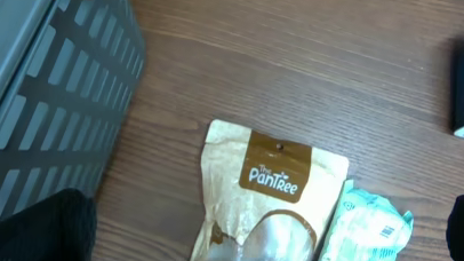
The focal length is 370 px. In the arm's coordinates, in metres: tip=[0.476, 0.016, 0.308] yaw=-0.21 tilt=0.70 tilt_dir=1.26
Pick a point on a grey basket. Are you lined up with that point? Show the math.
Grey basket: at (24, 46)
Going straight down, the gripper lands at: (242, 182)
Offset right in the image ~ -0.094 m
Offset up in the image ~ 0.058 m
Image right, in the arm's axes = (cos(yaw), sin(yaw)) = (cos(-0.21), sin(-0.21)) = (0.978, -0.208)
Image up, in the arm's axes = (-sin(yaw), cos(yaw)) = (0.208, 0.978)
Move = offset right * image right + offset up * image up = -0.094 * (0.978, -0.208) + 0.058 * (0.208, 0.978) = (-0.080, 0.076) m
Goal = tip + move = (0.476, 0.016) + (-0.080, 0.076) = (0.396, 0.092) m
Length of the move = sqrt((-0.080)**2 + 0.076**2) = 0.110 m
Lined up (within 0.02 m)? 0.110 >= 0.02, so no
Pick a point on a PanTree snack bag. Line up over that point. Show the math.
PanTree snack bag: at (273, 178)
Going straight down, the gripper lands at: (242, 182)
Offset right in the image ~ 0.031 m
Offset up in the image ~ 0.004 m
Image right, in the arm's axes = (cos(yaw), sin(yaw)) = (cos(-0.21), sin(-0.21)) = (0.978, -0.208)
Image up, in the arm's axes = (-sin(yaw), cos(yaw)) = (0.208, 0.978)
Move = offset right * image right + offset up * image up = 0.031 * (0.978, -0.208) + 0.004 * (0.208, 0.978) = (0.031, -0.003) m
Goal = tip + move = (0.476, 0.016) + (0.031, -0.003) = (0.507, 0.013) m
Length of the move = sqrt(0.031**2 + (-0.003)**2) = 0.031 m
Lined up already (within 0.02 m)? 0.031 >= 0.02, so no
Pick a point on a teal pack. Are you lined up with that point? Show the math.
Teal pack: at (370, 231)
Going straight down, the gripper lands at: (242, 182)
Offset right in the image ~ 0.131 m
Offset up in the image ~ -0.049 m
Image right, in the arm's axes = (cos(yaw), sin(yaw)) = (cos(-0.21), sin(-0.21)) = (0.978, -0.208)
Image up, in the arm's axes = (-sin(yaw), cos(yaw)) = (0.208, 0.978)
Move = offset right * image right + offset up * image up = 0.131 * (0.978, -0.208) + (-0.049) * (0.208, 0.978) = (0.118, -0.075) m
Goal = tip + move = (0.476, 0.016) + (0.118, -0.075) = (0.594, -0.059) m
Length of the move = sqrt(0.118**2 + (-0.075)**2) = 0.140 m
Lined up (within 0.02 m)? 0.140 >= 0.02, so no
